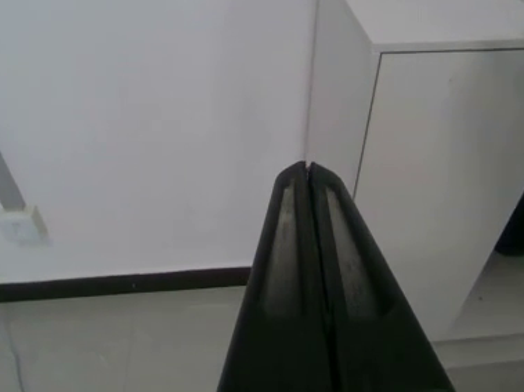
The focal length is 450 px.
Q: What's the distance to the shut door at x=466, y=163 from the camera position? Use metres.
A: 0.503 metres.
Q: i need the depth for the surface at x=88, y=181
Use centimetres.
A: 80.2 centimetres.
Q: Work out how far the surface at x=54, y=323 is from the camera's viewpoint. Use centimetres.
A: 98.4 centimetres.
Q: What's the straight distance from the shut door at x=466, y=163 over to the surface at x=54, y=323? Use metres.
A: 0.887 metres.
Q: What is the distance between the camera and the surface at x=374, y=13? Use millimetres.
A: 438 millimetres.
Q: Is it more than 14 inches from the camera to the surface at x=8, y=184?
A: Yes.
